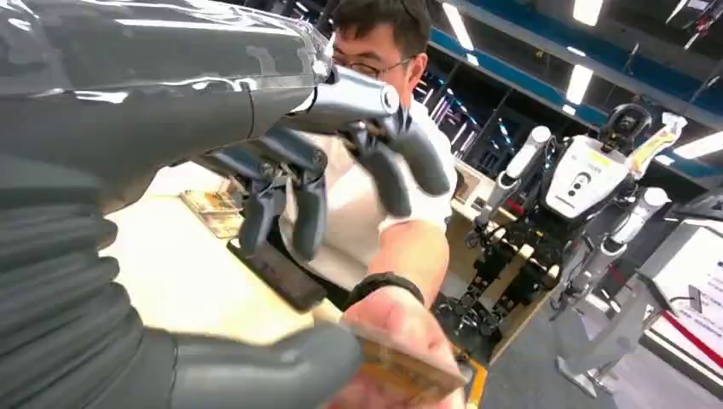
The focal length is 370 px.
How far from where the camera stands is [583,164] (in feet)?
5.312

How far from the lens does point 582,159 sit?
1622 millimetres

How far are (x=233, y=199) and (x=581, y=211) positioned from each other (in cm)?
154.6

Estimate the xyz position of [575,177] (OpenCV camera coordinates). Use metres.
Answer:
(0.935, -0.129, 1.632)

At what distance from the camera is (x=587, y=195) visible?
161.5 cm

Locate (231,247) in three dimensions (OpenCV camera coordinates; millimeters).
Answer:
(-205, 62, 551)

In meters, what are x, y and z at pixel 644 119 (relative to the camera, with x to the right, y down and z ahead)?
(1.256, -0.392, 1.632)

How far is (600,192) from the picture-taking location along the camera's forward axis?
1.597 m

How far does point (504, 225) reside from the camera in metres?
1.893

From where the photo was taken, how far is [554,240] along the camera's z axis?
175.9 centimetres

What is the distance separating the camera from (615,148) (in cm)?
161.5

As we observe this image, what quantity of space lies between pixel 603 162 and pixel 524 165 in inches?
12.95

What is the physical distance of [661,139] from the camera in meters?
1.508

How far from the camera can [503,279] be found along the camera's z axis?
6.286 ft
